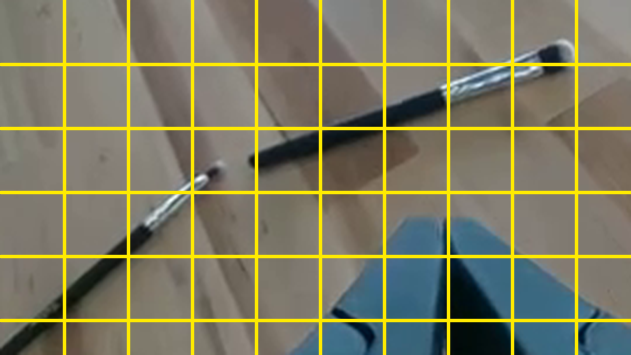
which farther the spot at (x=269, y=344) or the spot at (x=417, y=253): The spot at (x=269, y=344).
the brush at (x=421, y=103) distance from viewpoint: 30.2 cm.
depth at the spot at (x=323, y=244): 28.8 cm.
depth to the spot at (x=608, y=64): 28.8 cm.
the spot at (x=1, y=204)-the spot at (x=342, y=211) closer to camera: The spot at (x=342, y=211).
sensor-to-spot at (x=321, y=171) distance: 30.7 cm.
